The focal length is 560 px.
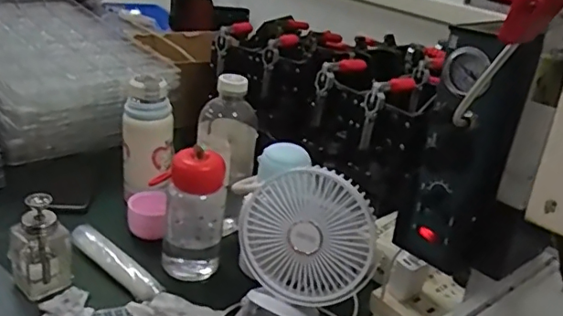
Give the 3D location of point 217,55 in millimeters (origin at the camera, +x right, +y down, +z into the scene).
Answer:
(-119, -193, 1044)

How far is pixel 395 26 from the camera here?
1.828 metres

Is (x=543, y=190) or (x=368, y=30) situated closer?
(x=543, y=190)

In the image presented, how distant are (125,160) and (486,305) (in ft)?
1.893

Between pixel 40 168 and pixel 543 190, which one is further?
pixel 40 168

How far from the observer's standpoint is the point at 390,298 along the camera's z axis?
2.293 ft

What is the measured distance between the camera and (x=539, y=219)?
1.087 ft

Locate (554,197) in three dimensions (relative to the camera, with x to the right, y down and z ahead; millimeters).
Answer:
(158, 23, 324)

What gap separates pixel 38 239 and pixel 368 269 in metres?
0.385

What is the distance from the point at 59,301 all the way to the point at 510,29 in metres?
0.570

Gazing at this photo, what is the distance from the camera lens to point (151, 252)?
819 millimetres

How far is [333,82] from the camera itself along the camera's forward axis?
885 mm

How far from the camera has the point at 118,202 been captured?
2.911ft

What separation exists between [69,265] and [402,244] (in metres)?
0.405

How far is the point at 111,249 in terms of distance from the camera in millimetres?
742

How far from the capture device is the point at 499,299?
21.14 inches

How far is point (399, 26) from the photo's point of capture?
71.73 inches

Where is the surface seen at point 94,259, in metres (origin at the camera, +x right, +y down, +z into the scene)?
(-0.244, 0.133, 0.722)

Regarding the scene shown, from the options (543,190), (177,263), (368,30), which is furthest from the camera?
(368,30)

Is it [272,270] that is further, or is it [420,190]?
[272,270]

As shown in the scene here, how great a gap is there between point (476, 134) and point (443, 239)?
116 mm

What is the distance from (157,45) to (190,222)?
30.40 inches

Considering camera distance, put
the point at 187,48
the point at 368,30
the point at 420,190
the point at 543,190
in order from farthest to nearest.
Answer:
the point at 368,30
the point at 187,48
the point at 420,190
the point at 543,190
